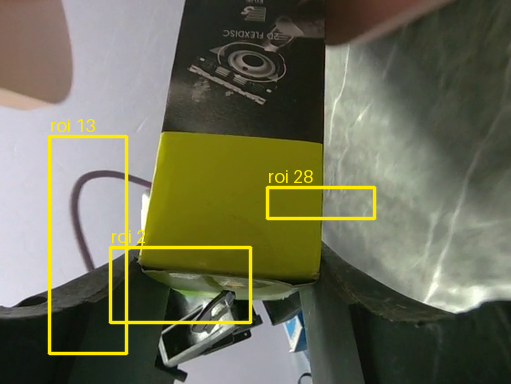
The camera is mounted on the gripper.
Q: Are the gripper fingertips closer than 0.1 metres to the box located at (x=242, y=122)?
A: Yes.
